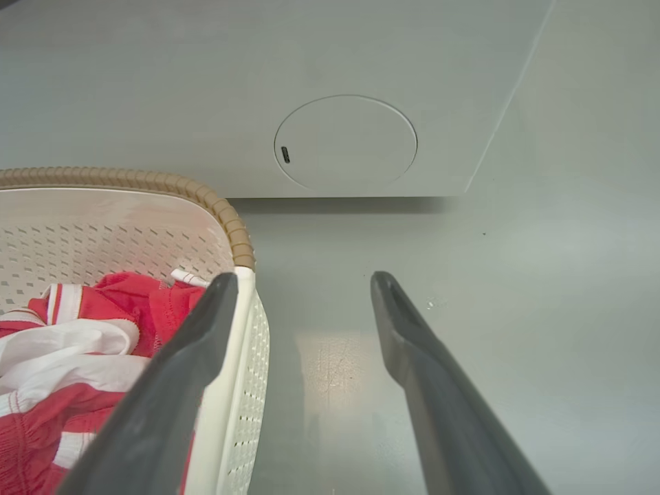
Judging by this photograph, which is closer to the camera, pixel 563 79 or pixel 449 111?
pixel 449 111

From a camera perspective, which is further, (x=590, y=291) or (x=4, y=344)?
(x=590, y=291)

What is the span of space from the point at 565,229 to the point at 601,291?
6.5 centimetres

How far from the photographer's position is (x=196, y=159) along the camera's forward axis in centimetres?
29.7

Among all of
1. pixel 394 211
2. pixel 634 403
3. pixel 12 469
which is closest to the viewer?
pixel 12 469

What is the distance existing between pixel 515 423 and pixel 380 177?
8.70 inches

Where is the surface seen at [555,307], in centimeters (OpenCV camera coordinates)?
(19.0, 5.1, 28.4)

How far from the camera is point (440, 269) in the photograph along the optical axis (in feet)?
1.02

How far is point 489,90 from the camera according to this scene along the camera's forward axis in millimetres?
225

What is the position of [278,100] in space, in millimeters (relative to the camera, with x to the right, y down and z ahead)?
(-37, -104, 244)

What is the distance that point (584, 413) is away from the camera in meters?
0.24

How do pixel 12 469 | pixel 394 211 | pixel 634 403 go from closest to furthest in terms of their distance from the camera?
1. pixel 12 469
2. pixel 634 403
3. pixel 394 211

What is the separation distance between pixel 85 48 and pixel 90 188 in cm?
9.2

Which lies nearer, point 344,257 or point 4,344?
point 4,344

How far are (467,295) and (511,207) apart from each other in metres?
0.11

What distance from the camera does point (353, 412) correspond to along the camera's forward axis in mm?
255

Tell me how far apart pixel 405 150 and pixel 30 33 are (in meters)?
0.27

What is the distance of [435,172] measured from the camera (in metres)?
0.29

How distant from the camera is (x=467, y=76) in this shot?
0.717ft

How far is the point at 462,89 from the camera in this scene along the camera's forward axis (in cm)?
22.7

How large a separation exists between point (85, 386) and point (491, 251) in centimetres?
34.1

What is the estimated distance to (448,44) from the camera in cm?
20.3

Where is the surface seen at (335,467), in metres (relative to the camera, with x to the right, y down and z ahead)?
(0.004, 0.162, 0.234)
